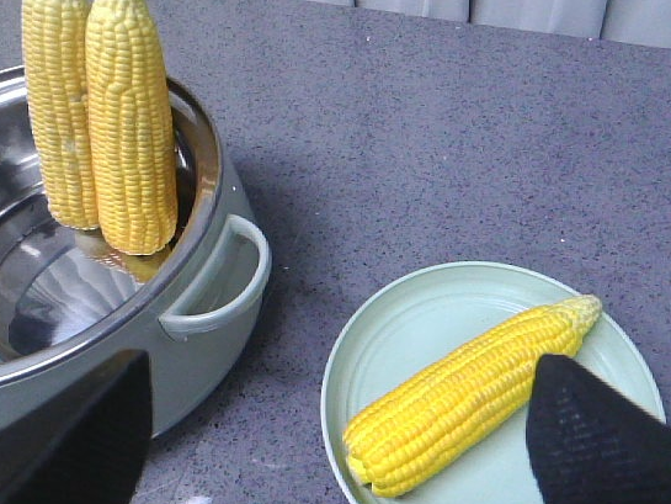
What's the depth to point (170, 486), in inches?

14.9 in

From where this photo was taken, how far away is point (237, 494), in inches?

14.7 in

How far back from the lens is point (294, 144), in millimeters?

544 mm

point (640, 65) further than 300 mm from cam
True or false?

True

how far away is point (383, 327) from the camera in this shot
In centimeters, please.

41.1 cm

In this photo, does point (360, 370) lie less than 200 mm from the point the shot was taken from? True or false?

False

